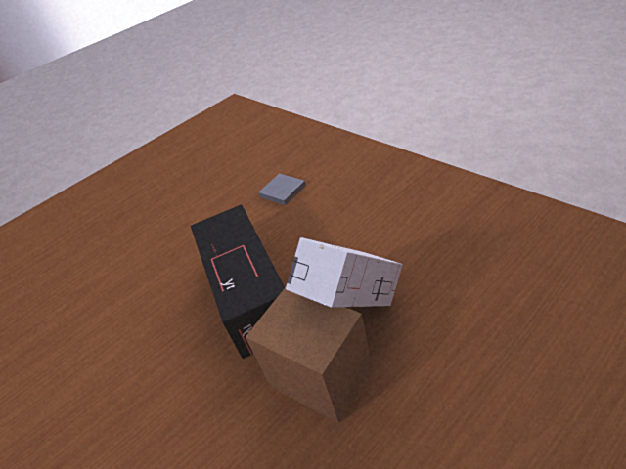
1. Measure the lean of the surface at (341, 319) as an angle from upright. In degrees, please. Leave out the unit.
90
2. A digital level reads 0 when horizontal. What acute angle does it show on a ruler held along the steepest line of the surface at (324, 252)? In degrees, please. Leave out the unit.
41
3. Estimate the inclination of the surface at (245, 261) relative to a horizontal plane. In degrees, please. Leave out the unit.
0
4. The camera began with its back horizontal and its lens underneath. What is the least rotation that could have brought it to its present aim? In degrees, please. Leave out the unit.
49
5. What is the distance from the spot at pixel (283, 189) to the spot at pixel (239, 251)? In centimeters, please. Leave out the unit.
17.8
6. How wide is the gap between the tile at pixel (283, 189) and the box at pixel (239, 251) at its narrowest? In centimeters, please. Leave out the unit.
7.1
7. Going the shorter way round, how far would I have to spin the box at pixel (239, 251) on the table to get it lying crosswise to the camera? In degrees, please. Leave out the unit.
67
